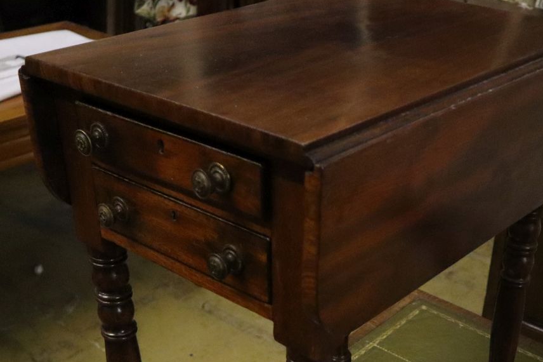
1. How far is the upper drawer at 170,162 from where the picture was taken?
1.37 metres
